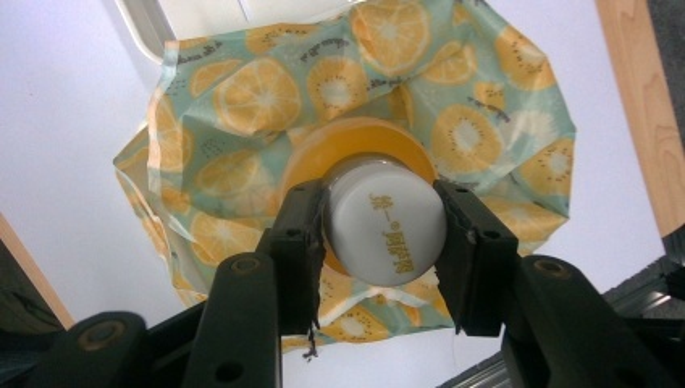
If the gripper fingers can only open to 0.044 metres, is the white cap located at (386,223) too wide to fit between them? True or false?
False
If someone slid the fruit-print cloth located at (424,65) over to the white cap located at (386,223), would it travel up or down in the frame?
down
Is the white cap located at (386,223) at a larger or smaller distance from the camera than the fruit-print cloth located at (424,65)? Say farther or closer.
closer
